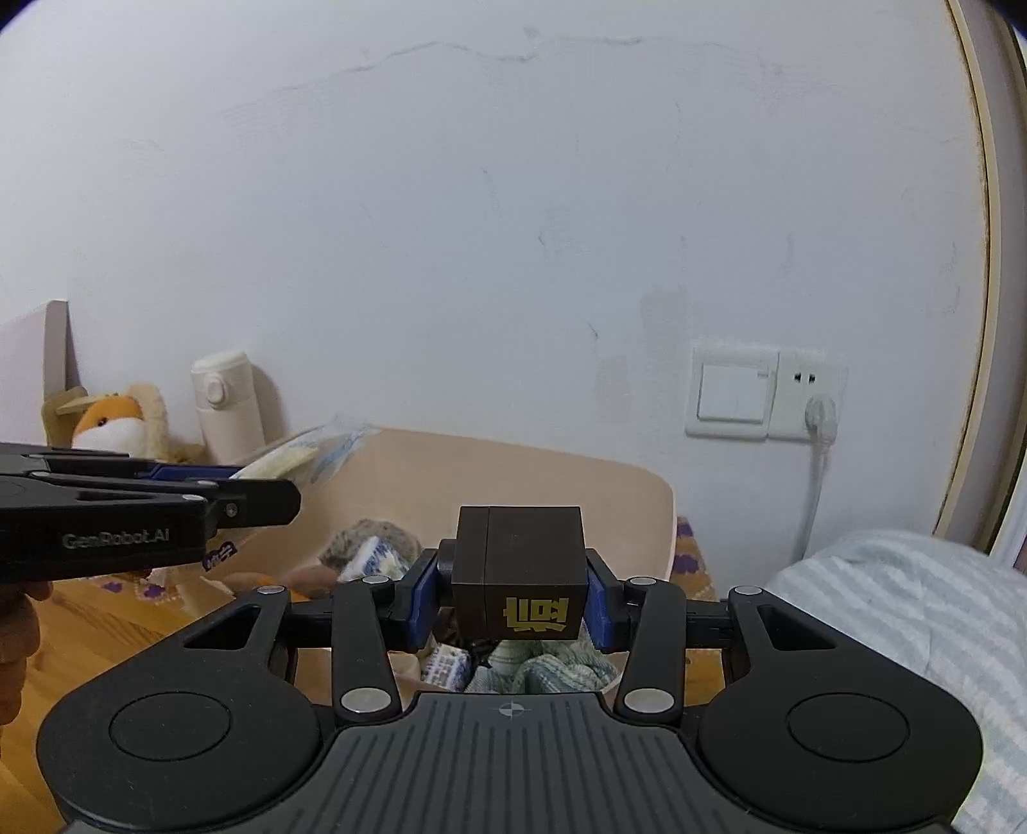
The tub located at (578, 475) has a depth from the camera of 33.0 cm.
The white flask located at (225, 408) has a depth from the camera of 40.8 cm.
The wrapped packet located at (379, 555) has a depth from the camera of 33.7 cm.
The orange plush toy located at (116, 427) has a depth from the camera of 32.7 cm.
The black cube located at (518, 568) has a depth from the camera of 11.2 cm.
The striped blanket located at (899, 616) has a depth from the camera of 25.9 cm.
